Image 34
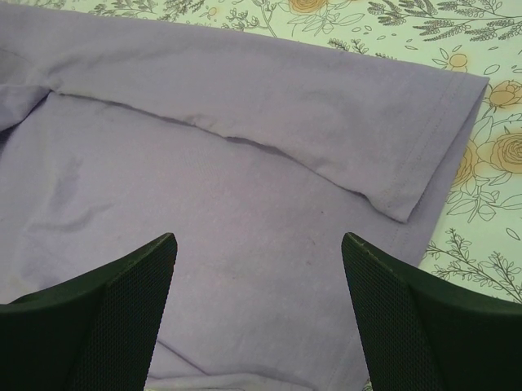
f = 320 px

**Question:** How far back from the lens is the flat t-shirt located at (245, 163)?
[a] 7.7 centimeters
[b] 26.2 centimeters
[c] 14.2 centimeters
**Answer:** [b] 26.2 centimeters

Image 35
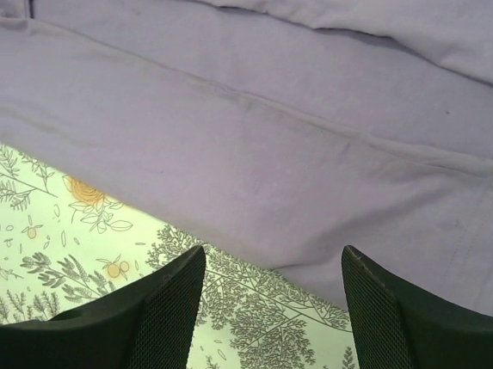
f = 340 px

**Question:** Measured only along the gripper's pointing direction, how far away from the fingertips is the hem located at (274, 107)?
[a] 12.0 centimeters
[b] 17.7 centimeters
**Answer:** [a] 12.0 centimeters

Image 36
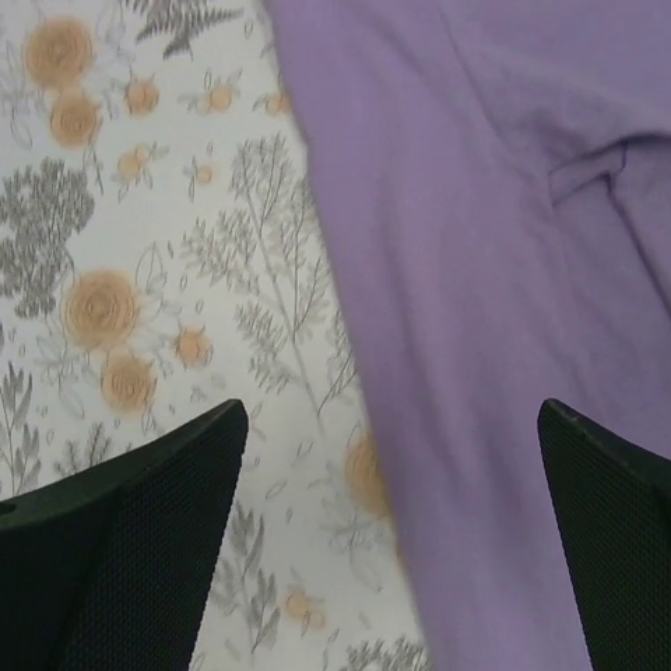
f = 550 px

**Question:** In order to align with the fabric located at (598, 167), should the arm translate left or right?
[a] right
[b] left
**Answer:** [a] right

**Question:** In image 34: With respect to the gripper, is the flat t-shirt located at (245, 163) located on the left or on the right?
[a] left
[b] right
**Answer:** [a] left

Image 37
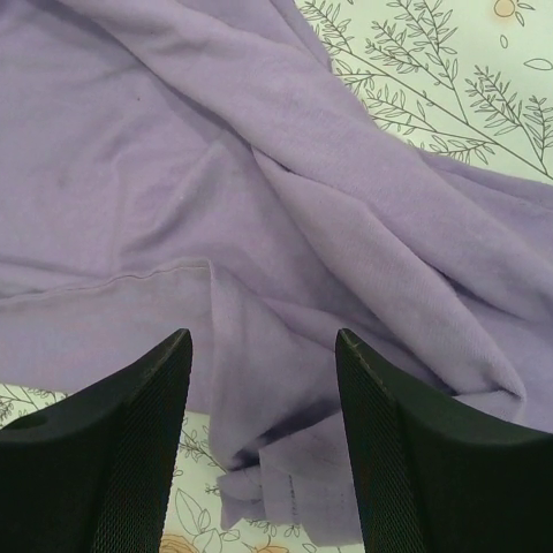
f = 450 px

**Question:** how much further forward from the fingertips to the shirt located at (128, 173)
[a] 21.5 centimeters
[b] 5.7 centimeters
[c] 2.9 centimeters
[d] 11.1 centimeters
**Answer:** [d] 11.1 centimeters

